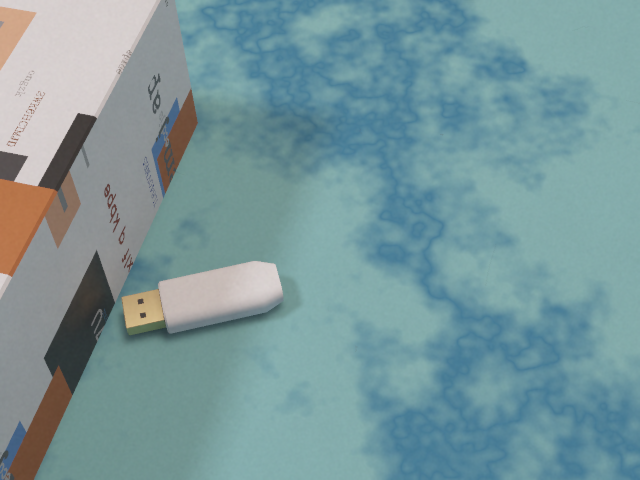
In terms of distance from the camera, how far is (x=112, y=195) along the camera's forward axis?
0.323m

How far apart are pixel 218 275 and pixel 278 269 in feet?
0.073

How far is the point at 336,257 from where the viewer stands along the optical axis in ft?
1.149

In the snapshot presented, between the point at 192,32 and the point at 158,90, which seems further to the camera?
the point at 192,32

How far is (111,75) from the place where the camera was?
310 mm

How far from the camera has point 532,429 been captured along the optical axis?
1.020 ft

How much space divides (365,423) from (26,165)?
0.120 meters

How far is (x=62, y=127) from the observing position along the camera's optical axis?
0.298 meters

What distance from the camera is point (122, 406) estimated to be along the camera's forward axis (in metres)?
0.320

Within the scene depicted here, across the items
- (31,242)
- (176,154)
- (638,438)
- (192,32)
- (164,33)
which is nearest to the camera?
(31,242)

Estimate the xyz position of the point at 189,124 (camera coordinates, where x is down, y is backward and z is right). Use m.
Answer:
(-0.041, -0.378, -0.046)

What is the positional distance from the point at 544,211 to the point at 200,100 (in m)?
0.131

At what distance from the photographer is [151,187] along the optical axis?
1.160 ft

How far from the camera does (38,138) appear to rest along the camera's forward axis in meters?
0.296

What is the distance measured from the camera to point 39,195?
0.284 m

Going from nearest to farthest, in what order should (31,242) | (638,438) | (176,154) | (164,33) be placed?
(31,242) → (638,438) → (164,33) → (176,154)

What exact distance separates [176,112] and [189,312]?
0.074 m

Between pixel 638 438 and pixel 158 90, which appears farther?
pixel 158 90

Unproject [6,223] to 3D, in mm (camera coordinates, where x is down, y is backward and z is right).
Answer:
(-4, -279, -81)

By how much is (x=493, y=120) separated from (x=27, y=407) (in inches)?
7.46

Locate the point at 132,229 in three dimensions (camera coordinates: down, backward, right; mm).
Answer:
(-3, -344, -60)

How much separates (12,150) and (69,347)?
6.0 cm

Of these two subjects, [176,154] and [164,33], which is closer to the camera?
[164,33]
